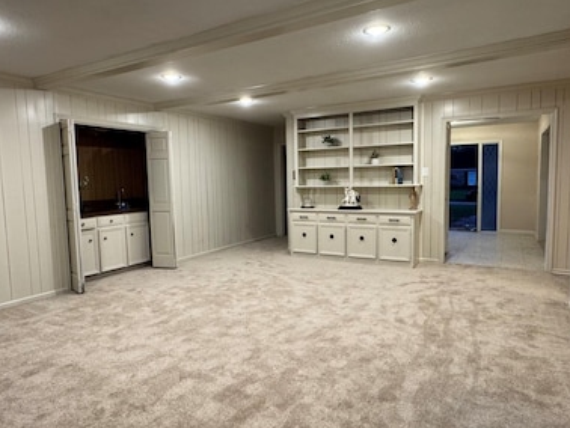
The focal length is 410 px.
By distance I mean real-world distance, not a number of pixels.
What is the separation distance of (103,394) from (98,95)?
377cm

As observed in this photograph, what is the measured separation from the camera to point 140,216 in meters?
5.77

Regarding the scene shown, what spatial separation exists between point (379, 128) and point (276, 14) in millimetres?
3619

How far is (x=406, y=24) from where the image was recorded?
116 inches

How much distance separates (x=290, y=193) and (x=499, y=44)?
366cm

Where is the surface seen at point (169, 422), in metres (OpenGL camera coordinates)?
(-0.58, -1.04, -2.01)

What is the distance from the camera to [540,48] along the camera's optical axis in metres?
3.33

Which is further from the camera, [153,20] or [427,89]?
[427,89]

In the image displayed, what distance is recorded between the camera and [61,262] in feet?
14.8

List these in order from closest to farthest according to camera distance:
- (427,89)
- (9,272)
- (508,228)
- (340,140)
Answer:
(9,272), (427,89), (340,140), (508,228)

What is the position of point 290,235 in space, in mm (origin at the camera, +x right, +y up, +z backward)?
(79, -340, -6334)

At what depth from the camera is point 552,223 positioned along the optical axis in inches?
191

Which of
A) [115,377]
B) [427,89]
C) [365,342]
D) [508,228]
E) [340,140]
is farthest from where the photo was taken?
[508,228]

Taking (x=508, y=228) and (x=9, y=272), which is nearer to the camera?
(x=9, y=272)

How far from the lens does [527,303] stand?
3741 mm

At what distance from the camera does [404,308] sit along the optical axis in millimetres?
3673

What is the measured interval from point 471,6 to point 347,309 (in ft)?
8.21

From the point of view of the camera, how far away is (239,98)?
204 inches

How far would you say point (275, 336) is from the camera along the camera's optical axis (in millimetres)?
3074

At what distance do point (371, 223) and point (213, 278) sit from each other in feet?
7.47

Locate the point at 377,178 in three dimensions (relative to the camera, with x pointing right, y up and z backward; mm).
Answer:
(1383, 530, -6121)

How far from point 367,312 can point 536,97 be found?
3.39 m

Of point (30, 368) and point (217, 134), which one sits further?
point (217, 134)
